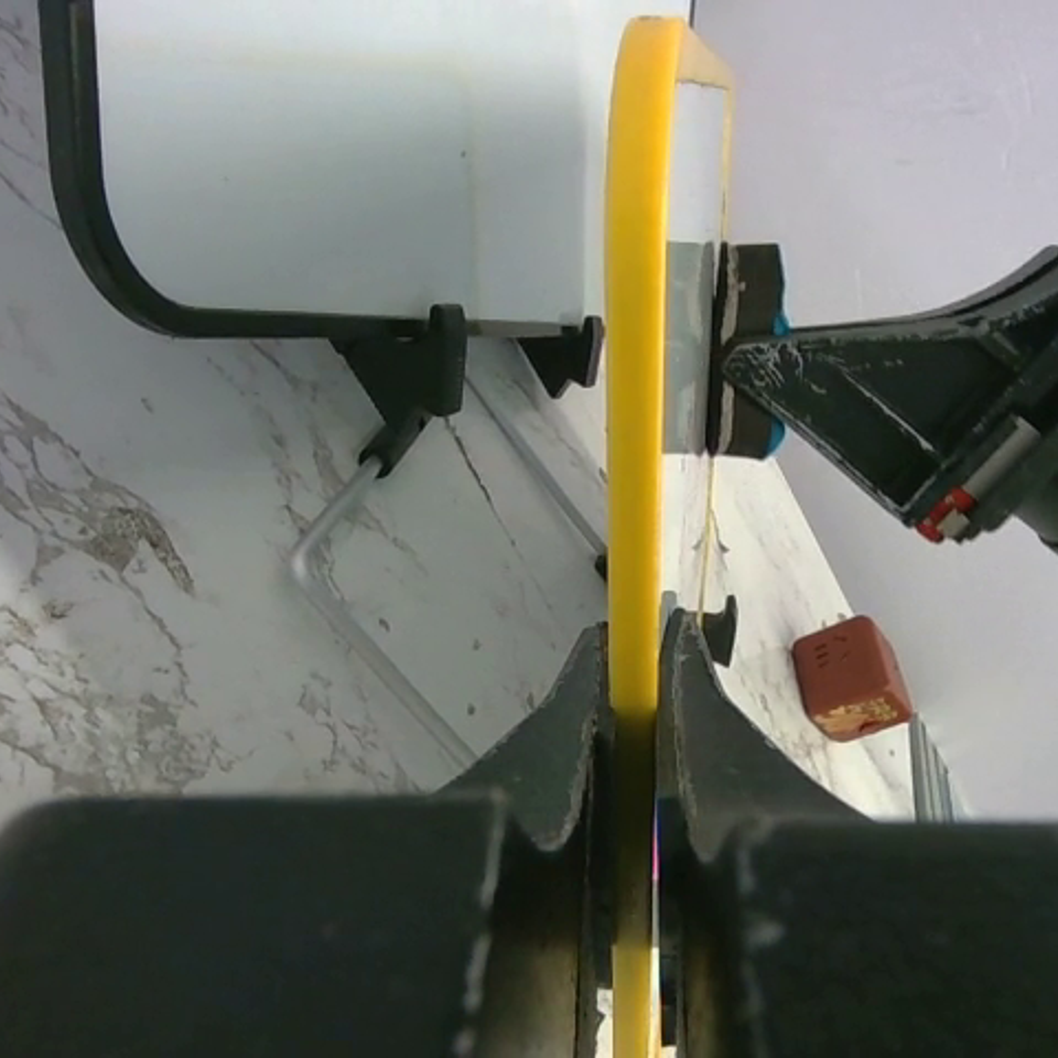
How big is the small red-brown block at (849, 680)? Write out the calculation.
Physical size: about 7.2 cm
Edges: (831, 627), (867, 733)
Apparent size = sqrt((867 - 831)^2 + (733 - 627)^2) = 112 px
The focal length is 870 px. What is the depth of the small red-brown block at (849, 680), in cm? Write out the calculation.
Distance from the camera = focal length * physical size / apparent size = 870 * 7.2 / 112 = 55.9 cm
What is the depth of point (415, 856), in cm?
3.4
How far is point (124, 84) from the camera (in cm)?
13.7
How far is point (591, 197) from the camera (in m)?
0.364
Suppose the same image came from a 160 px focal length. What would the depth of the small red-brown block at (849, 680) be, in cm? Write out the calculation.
Distance from the camera = focal length * physical size / apparent size = 160 * 7.2 / 112 = 10.3 cm
